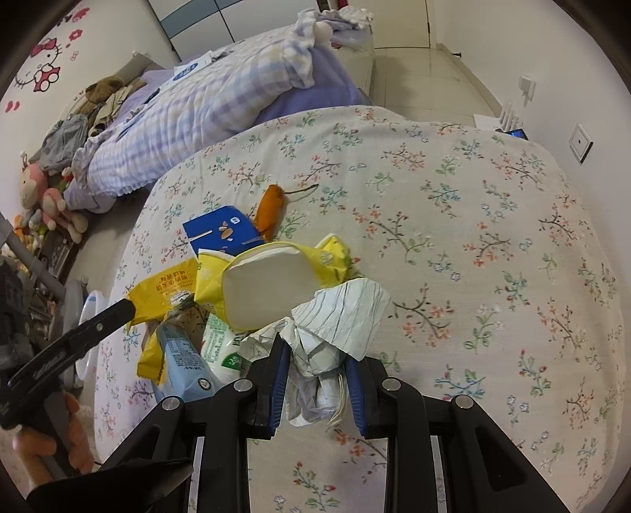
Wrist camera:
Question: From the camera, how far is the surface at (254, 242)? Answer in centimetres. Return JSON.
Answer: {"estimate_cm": 23.4}

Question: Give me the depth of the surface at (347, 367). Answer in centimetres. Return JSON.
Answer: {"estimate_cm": 9.8}

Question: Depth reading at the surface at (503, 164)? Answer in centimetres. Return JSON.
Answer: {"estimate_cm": 22.5}

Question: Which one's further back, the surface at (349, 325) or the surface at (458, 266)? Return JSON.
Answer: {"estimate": "surface at (458, 266)"}

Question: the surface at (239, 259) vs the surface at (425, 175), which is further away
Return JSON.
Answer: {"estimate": "surface at (425, 175)"}

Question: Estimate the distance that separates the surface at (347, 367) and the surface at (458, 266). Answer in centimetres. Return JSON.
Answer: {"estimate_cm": 16.3}

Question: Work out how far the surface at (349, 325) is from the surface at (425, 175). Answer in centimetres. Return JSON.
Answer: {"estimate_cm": 23.5}

